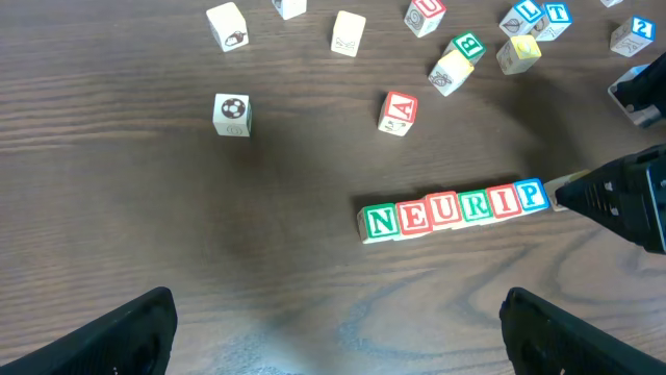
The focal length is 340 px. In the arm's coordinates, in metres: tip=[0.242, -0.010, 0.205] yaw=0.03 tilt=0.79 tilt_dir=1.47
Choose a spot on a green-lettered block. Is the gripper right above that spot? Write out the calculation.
Green-lettered block: at (378, 218)
Going straight down, the gripper lands at: (303, 304)
Offset right in the picture: about 0.061 m
Offset up in the picture: about 0.072 m
Picture right, in the arm's axes = (cos(yaw), sin(yaw)) = (cos(0.03), sin(0.03)) = (1.000, 0.030)
Picture up, in the arm's axes = (-sin(yaw), cos(yaw)) = (-0.030, 1.000)
Move = offset right * picture right + offset up * picture up = 0.061 * (1.000, 0.030) + 0.072 * (-0.030, 1.000) = (0.059, 0.074) m
New position = tip + move = (0.242, -0.010) + (0.059, 0.074) = (0.301, 0.064) m
Distance to move = sqrt(0.059^2 + 0.074^2) = 0.095 m
Lined up (within 0.02 m)? 0.095 >= 0.02, so no
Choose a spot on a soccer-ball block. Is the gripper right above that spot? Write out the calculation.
Soccer-ball block: at (232, 113)
Going straight down, the gripper lands at: (303, 304)
Offset right in the picture: about -0.072 m
Offset up in the picture: about 0.164 m
Picture right, in the arm's axes = (cos(yaw), sin(yaw)) = (cos(0.03), sin(0.03)) = (1.000, 0.030)
Picture up, in the arm's axes = (-sin(yaw), cos(yaw)) = (-0.030, 1.000)
Move = offset right * picture right + offset up * picture up = -0.072 * (1.000, 0.030) + 0.164 * (-0.030, 1.000) = (-0.077, 0.162) m
New position = tip + move = (0.242, -0.010) + (-0.077, 0.162) = (0.165, 0.152) m
Distance to move = sqrt((-0.077)^2 + 0.162^2) = 0.179 m
Lined up (within 0.02 m)? 0.179 >= 0.02, so no
